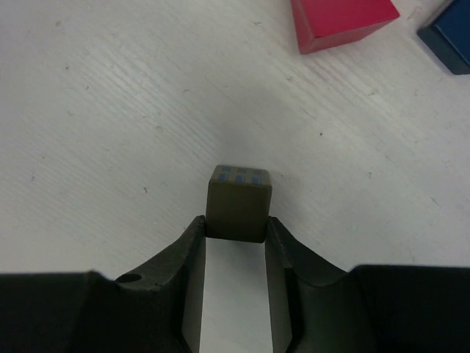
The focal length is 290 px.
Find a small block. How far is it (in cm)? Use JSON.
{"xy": [239, 198], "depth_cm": 13.1}
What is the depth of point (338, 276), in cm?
7.0
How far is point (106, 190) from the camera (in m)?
0.164
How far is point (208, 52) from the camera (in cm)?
14.0
